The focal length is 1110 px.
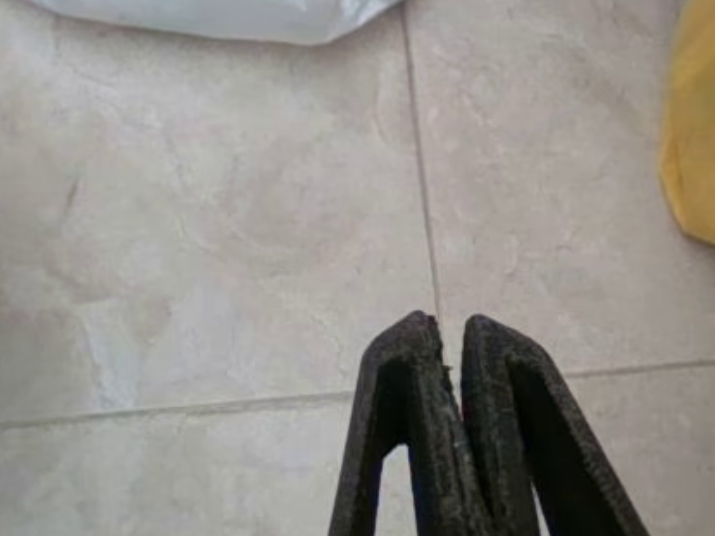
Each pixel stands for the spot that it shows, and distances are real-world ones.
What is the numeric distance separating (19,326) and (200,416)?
5.14 inches

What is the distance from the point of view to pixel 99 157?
0.739m

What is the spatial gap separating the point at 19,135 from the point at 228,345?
200 millimetres

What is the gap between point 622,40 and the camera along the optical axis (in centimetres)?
76.3

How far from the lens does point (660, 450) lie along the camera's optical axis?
2.222 ft

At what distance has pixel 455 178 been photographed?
734 mm

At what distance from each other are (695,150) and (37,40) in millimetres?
436

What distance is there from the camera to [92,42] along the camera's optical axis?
76.3cm

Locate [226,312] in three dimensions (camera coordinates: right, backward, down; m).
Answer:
(-0.085, -0.707, 0.029)

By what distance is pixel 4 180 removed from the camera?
735mm

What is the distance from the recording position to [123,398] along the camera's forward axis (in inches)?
27.13

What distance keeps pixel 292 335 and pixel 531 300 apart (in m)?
0.154

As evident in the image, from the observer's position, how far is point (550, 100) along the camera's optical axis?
0.750m

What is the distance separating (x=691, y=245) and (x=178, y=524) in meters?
0.372

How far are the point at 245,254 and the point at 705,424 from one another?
311mm

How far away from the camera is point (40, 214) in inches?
28.65

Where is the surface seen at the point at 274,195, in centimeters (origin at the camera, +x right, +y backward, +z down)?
(-5.5, -73.1, -4.6)

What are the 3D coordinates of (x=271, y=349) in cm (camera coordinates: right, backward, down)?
(-5.6, -69.9, 5.2)
